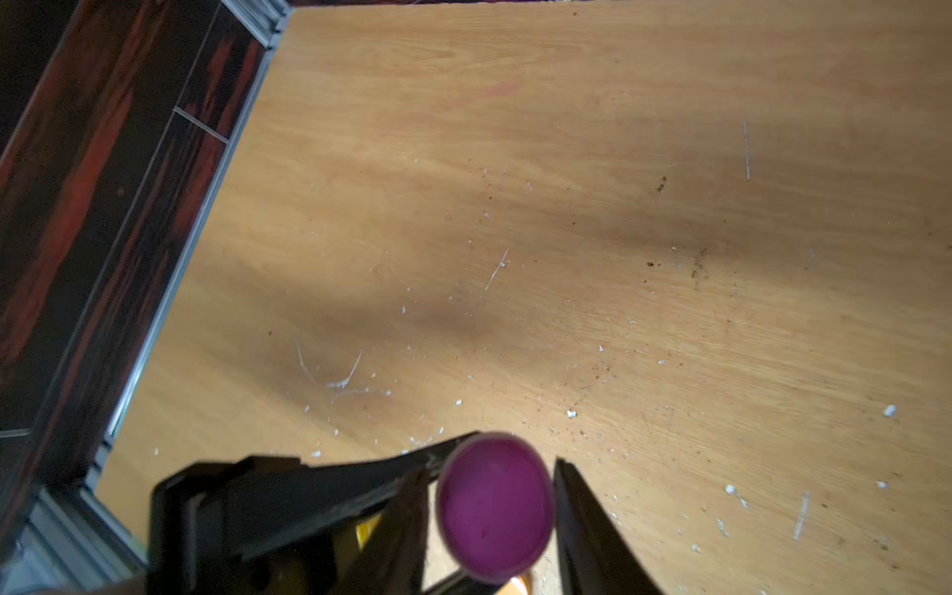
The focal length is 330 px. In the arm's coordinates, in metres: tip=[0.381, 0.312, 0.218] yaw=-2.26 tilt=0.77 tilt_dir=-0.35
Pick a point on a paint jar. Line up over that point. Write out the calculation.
Paint jar: pixel (494, 488)
Spot straight below the gripper: (483, 484)
Offset right in the picture ≈ 0.004 m
Offset up in the picture ≈ 0.000 m
Picture right, in the arm's axes = (cos(yaw), sin(yaw)) = (cos(-2.26), sin(-2.26)) = (-0.636, -0.772)
Picture up, in the arm's axes = (-sin(yaw), cos(yaw)) = (0.772, -0.636)
Move = offset right · picture right + offset up · picture up = 0.004 · (-0.636, -0.772) + 0.000 · (0.772, -0.636) = (-0.003, -0.003) m
Target = tip + move = (0.381, 0.312) + (-0.003, -0.003) = (0.378, 0.309) m
Distance to move = √((-0.003)² + (-0.003)²) = 0.004 m
Lined up already (within 0.02 m)? 0.004 < 0.02, so yes
